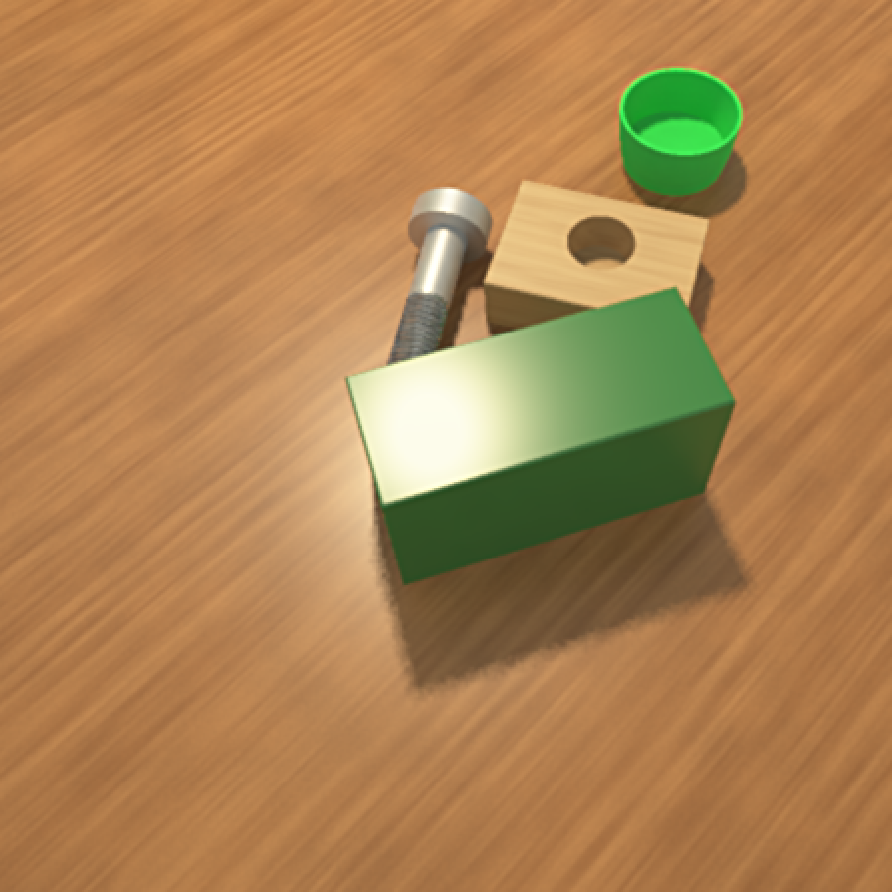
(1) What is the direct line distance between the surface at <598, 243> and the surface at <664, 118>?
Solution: About 7 cm
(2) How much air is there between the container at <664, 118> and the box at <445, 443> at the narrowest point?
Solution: About 9 cm
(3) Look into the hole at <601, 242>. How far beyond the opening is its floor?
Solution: About 2 cm
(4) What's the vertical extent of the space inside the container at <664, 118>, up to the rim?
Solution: About 2 cm
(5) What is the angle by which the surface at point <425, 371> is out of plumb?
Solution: About 90°
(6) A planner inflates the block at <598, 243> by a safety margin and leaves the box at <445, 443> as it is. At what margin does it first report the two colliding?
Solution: About 1 cm
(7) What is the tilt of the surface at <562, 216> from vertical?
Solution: About 89°
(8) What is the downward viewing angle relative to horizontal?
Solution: About 62°
